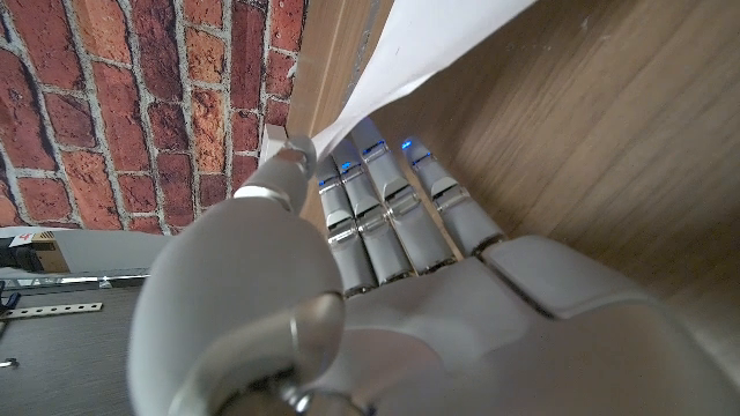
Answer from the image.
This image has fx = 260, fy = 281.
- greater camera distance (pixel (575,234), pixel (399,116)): pixel (399,116)
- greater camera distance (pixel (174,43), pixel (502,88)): pixel (174,43)
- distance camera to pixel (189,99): 52.1 centimeters
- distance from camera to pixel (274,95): 58.4 centimeters
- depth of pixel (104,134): 49.4 centimeters
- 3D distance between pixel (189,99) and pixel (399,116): 48.9 centimeters
